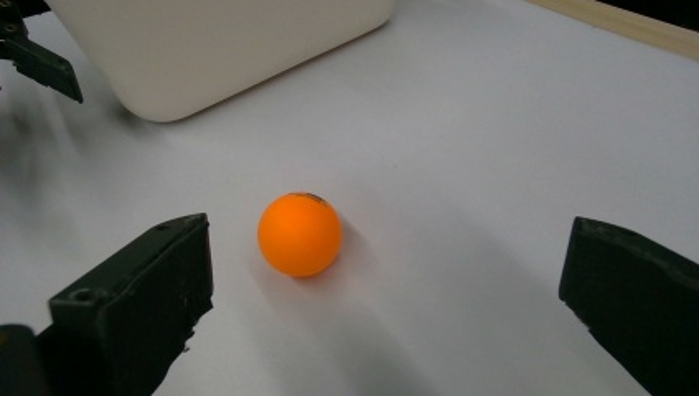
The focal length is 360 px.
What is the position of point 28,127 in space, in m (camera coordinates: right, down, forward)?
(-0.243, -0.053, 0.270)

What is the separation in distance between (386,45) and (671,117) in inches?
8.30

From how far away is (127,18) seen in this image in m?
0.198

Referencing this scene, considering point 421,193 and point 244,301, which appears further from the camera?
point 421,193

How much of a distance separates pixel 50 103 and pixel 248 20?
7.33 inches

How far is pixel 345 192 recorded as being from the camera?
8.42 inches

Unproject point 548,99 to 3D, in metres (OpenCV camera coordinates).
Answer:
(0.142, -0.070, 0.253)

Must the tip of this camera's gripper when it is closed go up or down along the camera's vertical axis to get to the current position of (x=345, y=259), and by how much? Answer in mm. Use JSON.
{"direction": "down", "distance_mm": 26}

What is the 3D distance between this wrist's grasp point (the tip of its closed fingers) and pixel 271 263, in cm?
7.3

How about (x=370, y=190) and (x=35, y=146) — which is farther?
(x=35, y=146)

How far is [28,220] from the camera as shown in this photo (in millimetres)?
215

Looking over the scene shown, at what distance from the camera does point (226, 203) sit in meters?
0.214

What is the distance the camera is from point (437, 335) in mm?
160

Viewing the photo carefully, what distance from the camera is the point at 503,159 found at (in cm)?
22.1

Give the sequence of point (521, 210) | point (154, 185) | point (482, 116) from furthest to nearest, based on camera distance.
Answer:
point (482, 116) → point (154, 185) → point (521, 210)

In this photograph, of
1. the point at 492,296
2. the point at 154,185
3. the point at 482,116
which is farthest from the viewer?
the point at 482,116

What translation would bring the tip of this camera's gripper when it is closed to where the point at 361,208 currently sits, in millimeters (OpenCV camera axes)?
(-1, 0, 93)

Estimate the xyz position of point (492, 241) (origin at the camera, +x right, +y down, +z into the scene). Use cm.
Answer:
(7.5, 2.3, 18.7)

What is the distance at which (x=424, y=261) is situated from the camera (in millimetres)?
183

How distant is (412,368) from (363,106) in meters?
0.178

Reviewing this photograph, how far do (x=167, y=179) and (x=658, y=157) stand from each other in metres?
0.303

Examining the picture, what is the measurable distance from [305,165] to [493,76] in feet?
0.535

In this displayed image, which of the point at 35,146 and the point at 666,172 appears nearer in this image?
the point at 666,172

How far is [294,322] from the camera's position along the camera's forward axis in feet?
0.551

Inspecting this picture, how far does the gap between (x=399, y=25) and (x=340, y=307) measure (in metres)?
0.271

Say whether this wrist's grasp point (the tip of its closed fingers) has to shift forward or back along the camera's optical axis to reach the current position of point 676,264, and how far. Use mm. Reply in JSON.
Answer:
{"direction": "back", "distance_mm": 45}

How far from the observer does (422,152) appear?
0.753 feet
